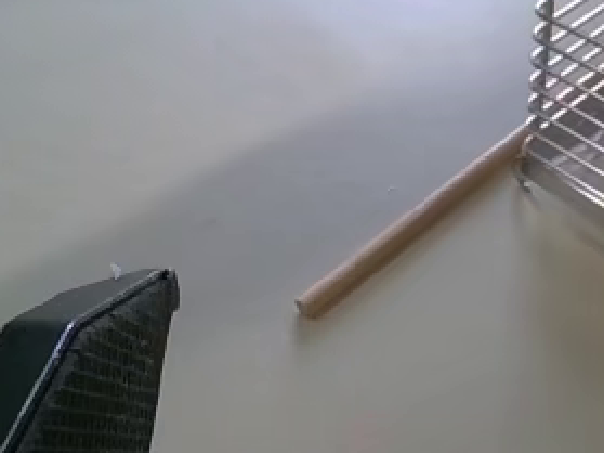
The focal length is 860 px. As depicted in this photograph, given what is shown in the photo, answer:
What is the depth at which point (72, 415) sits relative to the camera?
0.072 metres

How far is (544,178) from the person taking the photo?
347mm

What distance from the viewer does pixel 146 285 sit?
0.321ft

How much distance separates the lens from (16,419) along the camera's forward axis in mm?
66

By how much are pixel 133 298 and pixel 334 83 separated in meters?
0.332

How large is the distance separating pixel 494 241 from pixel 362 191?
6.0 centimetres

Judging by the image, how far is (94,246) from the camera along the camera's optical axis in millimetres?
354

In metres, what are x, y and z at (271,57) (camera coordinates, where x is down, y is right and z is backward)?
(-0.085, -0.015, -0.432)

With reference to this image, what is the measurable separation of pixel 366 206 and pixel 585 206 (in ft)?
0.287

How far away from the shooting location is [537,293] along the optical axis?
311 mm

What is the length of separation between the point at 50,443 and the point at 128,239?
0.291 m

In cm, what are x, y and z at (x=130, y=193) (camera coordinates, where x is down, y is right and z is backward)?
(-1.4, -7.3, -37.4)

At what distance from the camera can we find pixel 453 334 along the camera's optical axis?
0.994 ft

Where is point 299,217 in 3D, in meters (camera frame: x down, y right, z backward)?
(-0.003, 0.000, -0.352)

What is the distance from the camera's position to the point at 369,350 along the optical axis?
30.2 centimetres

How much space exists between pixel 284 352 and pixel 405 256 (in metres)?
0.063

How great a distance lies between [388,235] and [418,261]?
1.5 cm

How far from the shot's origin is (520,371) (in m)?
0.289
